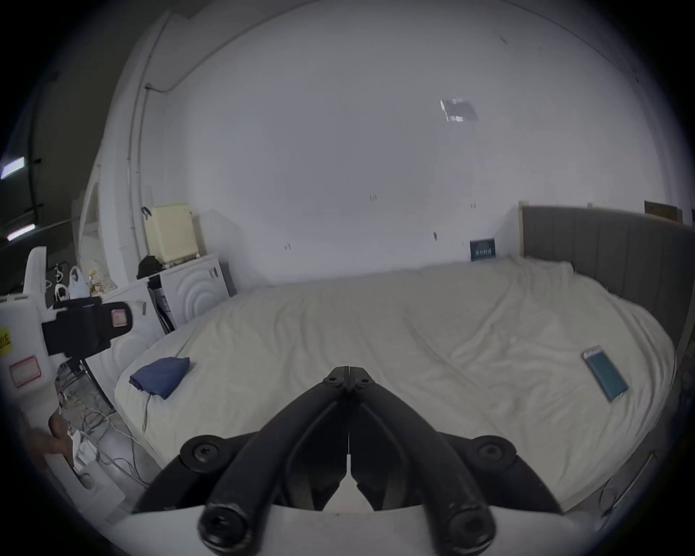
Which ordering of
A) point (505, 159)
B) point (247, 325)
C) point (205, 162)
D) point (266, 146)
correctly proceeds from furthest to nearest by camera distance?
point (205, 162) > point (266, 146) > point (505, 159) > point (247, 325)

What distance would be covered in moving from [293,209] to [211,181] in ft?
2.91

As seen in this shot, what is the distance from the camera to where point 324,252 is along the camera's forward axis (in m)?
1.35

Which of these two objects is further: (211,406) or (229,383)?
(229,383)

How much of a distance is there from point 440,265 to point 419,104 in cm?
103.2

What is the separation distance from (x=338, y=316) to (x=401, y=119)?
1.20 meters

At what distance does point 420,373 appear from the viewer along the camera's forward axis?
401mm

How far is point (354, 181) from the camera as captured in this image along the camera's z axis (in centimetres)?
117.7

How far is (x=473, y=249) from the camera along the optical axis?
44.14 inches

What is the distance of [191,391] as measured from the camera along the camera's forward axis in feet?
1.36

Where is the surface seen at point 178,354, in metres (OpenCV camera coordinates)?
(-0.678, 0.307, 0.608)

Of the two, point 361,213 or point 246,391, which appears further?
point 361,213

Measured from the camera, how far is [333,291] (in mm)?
1041

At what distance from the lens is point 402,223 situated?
3.897ft

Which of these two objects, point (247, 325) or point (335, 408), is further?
point (247, 325)

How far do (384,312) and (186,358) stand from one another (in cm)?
72.9

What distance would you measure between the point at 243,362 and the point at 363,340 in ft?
1.22

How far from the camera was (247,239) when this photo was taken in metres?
1.47

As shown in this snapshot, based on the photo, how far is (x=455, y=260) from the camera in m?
1.17

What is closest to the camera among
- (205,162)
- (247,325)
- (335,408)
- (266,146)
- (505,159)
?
(335,408)

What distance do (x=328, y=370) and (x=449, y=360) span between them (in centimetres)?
28.9

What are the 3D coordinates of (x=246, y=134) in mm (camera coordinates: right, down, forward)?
(-775, -1107, 1206)

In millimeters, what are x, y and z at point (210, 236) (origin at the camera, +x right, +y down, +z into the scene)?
(-1223, -377, 1552)
